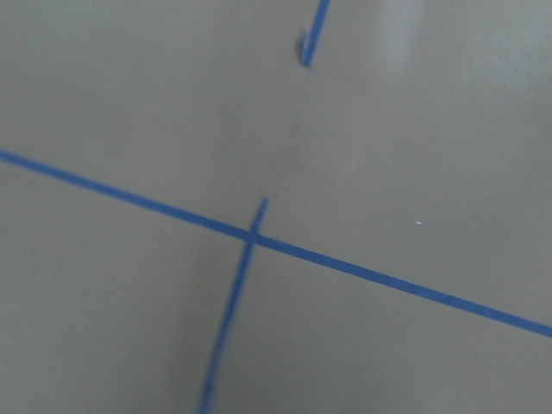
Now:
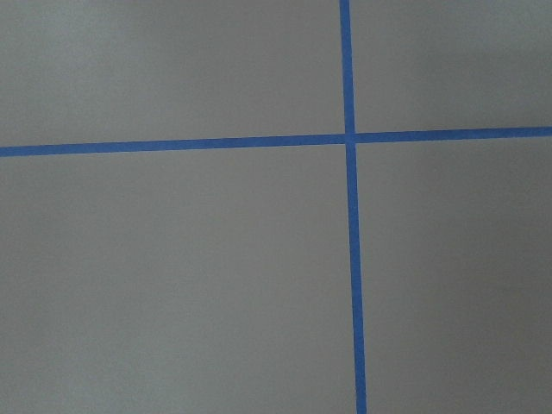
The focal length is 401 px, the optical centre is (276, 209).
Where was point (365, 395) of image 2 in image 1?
out of view
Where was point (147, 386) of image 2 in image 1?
out of view
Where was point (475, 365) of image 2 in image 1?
out of view
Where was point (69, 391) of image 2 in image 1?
out of view
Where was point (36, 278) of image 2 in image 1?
out of view
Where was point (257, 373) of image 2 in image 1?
out of view
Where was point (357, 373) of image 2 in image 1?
out of view
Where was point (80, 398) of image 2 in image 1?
out of view
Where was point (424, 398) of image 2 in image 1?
out of view
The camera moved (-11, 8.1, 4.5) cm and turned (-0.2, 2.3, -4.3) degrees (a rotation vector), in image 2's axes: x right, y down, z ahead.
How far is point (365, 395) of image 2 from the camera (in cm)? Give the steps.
Same point in image 1: out of view, so can't triangulate
Depth ≈ 38.6 cm
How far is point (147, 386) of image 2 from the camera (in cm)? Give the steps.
Same point in image 1: out of view, so can't triangulate
Depth ≈ 39.2 cm
